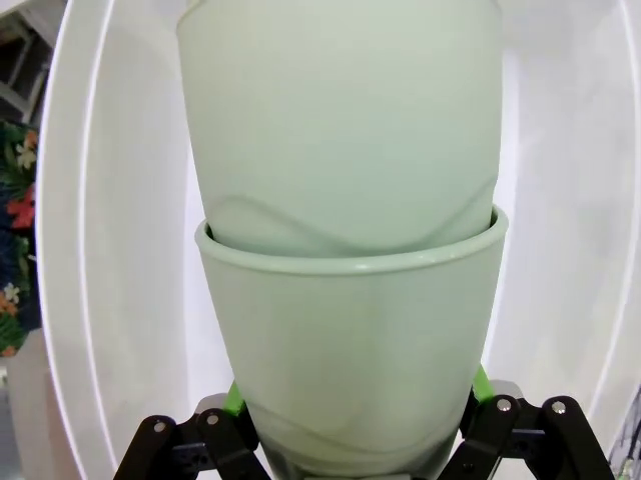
Q: Depth of the point at x=567, y=405 from the viewer in cm?
A: 8.0 centimeters
Q: What's the 3D distance the point at x=555, y=405 to the point at x=491, y=410 in cm?
A: 2.0 centimeters
Q: what's the real distance the point at x=48, y=387 to the point at x=567, y=405
I need it in cm.
A: 48.0 centimeters
Q: Find the depth of the point at x=48, y=387. I need it in cm.
A: 32.3 centimeters
Q: Work out how far the point at x=490, y=413 is from the camera's viewpoint. I need it in cm.
A: 8.6 centimeters
